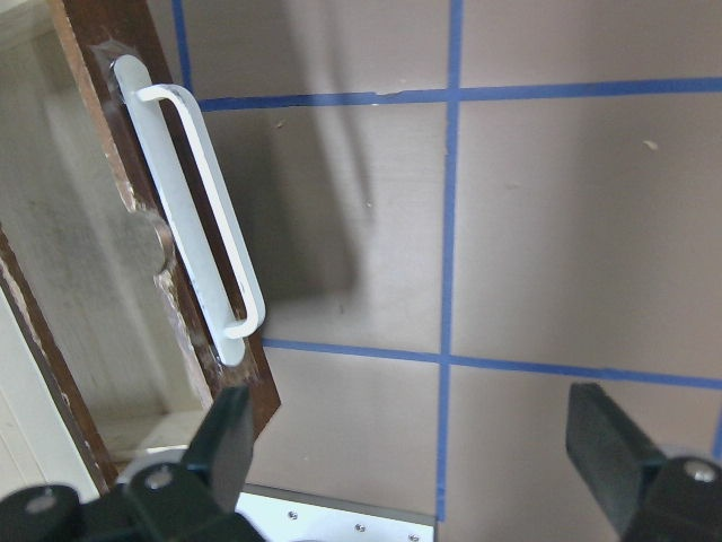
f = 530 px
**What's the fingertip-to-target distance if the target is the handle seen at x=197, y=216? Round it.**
It measures 8 in.

